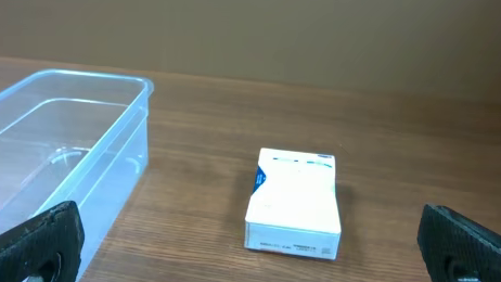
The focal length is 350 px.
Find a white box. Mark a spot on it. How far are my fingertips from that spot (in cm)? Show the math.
Where the fingertips would meet: pixel (259, 220), depth ≈ 9.5 cm
White box: pixel (293, 221), depth ≈ 29.4 cm
Ahead = object depth − fingertip depth = 29.4 − 9.5 = 19.9 cm
Right of the fingertips ≈ 2.8 cm
Down from the fingertips ≈ 7.5 cm
Distance = √(ahead² + right² + down²) = √(19.9² + 2.8² + 7.5²) = 21.4 cm
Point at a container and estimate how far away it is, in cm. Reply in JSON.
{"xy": [45, 146], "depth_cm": 38.7}
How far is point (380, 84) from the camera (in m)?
0.642
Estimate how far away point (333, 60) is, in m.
0.628
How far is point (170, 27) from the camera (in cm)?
62.0
